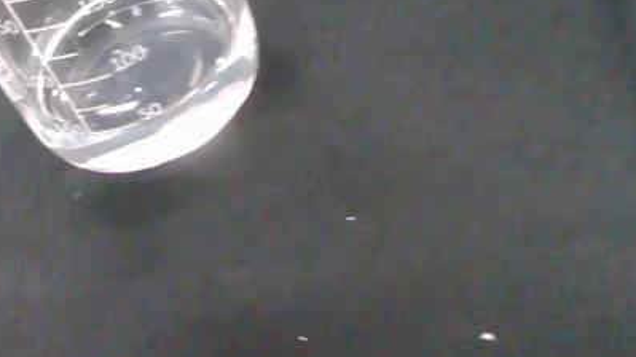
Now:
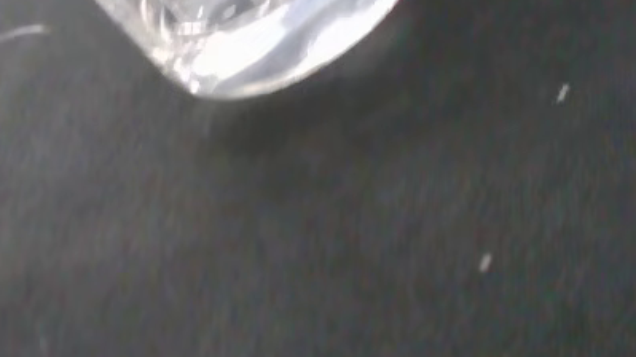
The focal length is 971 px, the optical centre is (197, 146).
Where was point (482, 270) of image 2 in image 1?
[300, 342]
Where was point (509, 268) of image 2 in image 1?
[318, 343]
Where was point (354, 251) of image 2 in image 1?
[210, 317]
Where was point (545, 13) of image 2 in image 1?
[339, 152]
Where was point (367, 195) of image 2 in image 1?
[217, 274]
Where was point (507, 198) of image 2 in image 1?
[316, 292]
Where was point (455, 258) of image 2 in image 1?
[282, 332]
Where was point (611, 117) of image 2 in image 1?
[381, 242]
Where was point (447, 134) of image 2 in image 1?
[273, 236]
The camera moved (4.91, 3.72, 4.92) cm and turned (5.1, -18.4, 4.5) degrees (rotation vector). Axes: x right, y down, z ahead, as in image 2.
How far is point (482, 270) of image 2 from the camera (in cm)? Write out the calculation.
Same point in image 1: (300, 342)
Lens distortion: small
Corrected for the turn = (300, 342) rotated by (-5.1, 18.4, -4.5) degrees = (667, 435)
Parallax in x = 667 − 482 = 185 px
Pixels from centre = 667 − 197 = 470 px
Depth = (focal length × move right − pixels from centre × move ahead) ÷ parallax = (971 × 4.91 − 470 × 4.92) ÷ 185 = (4767.61 − 2312.4) ÷ 185 = 2455.21 ÷ 185 = 13.3 cm
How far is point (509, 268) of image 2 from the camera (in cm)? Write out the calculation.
Same point in image 1: (318, 343)
Lens distortion: small
Corrected for the turn = (318, 343) rotated by (-5.1, 18.4, -4.5) degrees = (689, 436)
Parallax in x = 689 − 509 = 180 px
Pixels from centre = 689 − 197 = 492 px
Depth = (focal length × move right − pixels from centre × move ahead) ÷ parallax = (971 × 4.91 − 492 × 4.92) ÷ 180 = (4767.61 − 2420.64) ÷ 180 = 2346.97 ÷ 180 = 13.0 cm
